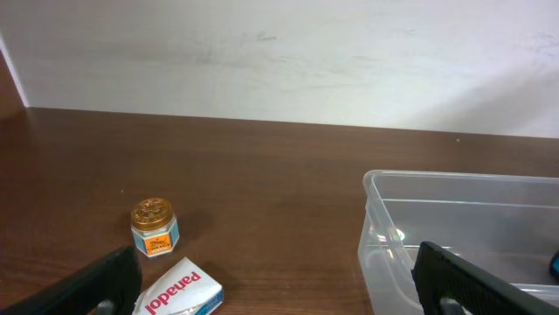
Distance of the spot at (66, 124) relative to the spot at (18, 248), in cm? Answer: Measured in 3D, the distance from the spot at (18, 248) to the spot at (66, 124) is 33.8 cm.
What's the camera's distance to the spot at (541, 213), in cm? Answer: The distance between the lens and the spot at (541, 213) is 29.6 cm.
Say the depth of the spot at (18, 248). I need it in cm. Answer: The distance between the lens and the spot at (18, 248) is 28.8 cm.
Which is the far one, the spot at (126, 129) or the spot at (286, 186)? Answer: Between the spot at (126, 129) and the spot at (286, 186), the more distant from the lens is the spot at (126, 129).
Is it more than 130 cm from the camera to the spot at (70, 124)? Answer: no
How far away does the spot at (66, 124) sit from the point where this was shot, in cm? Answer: Seen from the camera, the spot at (66, 124) lies at a depth of 54.7 cm.
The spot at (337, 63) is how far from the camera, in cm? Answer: From the viewpoint of this photo, the spot at (337, 63) is 57.2 cm away.
